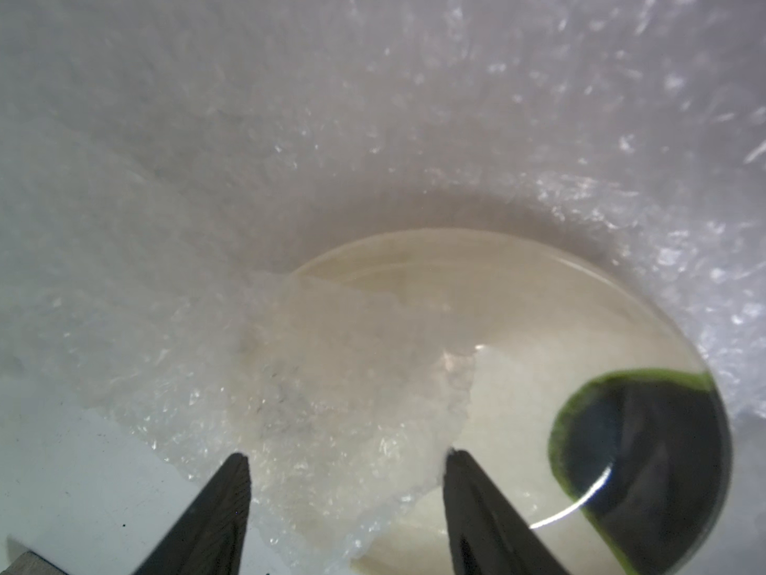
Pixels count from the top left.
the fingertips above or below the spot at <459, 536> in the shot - Above
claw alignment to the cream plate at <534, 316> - Right by 5.6 cm; up by 2.7 cm
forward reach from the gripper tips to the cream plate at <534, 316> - 2.9 cm
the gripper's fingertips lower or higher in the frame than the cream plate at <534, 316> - Lower
